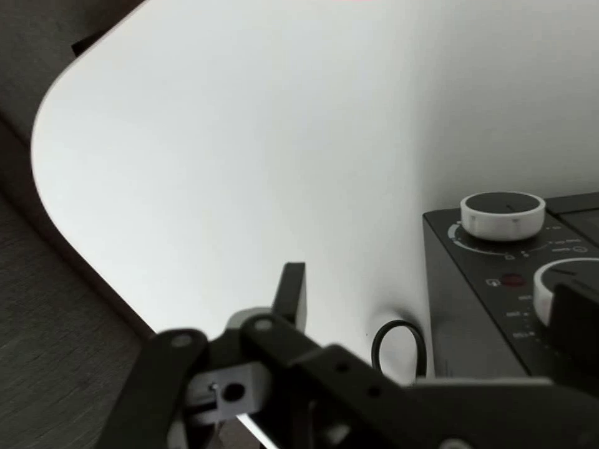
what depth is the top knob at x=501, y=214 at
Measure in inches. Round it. about 9 inches
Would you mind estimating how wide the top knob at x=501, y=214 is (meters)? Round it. about 0.04 meters
